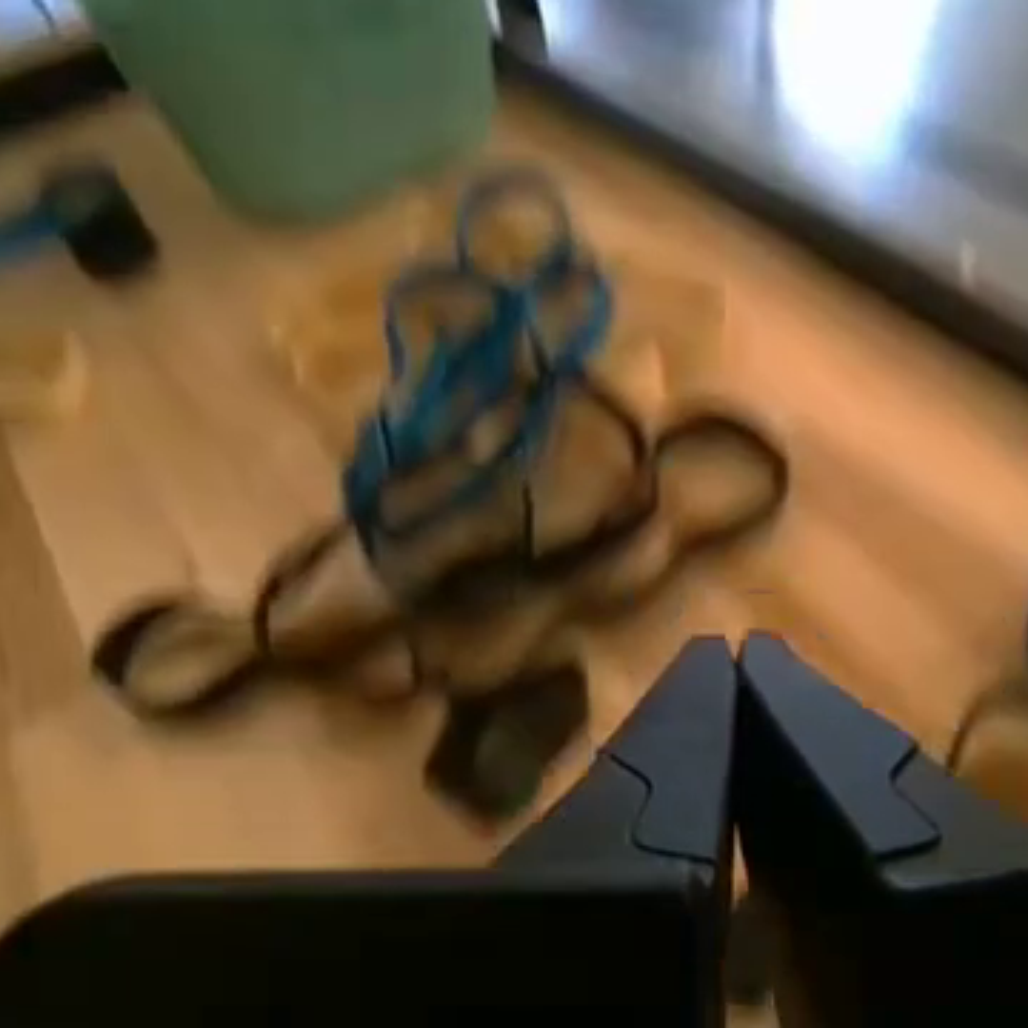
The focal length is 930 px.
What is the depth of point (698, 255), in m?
0.418
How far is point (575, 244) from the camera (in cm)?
39.9
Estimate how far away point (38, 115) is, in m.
0.581
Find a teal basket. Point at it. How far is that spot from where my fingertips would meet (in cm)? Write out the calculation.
Where the fingertips would meet: at (742, 673), depth ≈ 10.9 cm
Teal basket: at (321, 95), depth ≈ 41.8 cm
Forward = object depth − fingertip depth = 41.8 − 10.9 = 30.9 cm
Right of the fingertips ≈ -16.1 cm
Down from the fingertips ≈ -20.9 cm
Total distance = √(forward² + right² + down²) = √(30.9² + (-16.1)² + (-20.9)²) = 40.6 cm
